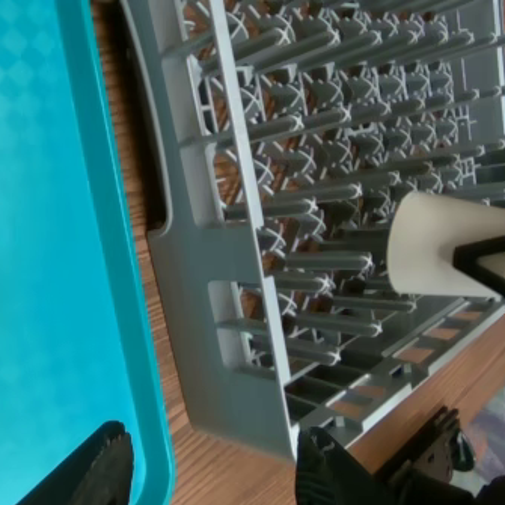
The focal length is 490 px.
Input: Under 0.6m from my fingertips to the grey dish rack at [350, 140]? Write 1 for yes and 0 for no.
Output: 1
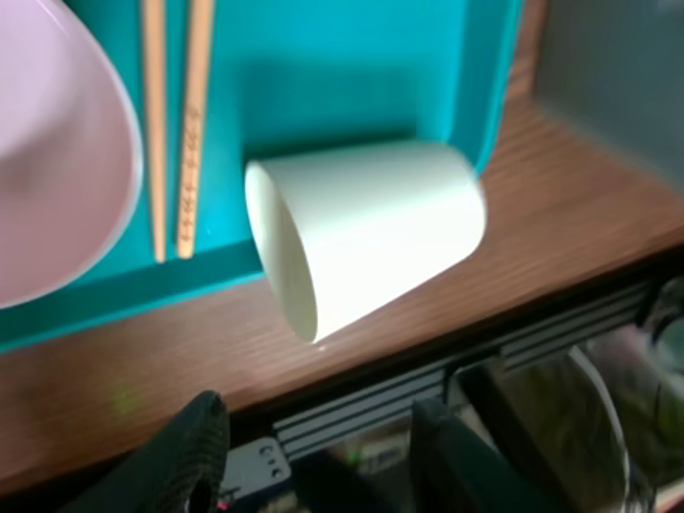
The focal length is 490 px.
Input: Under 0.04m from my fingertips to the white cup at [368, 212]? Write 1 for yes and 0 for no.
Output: 0
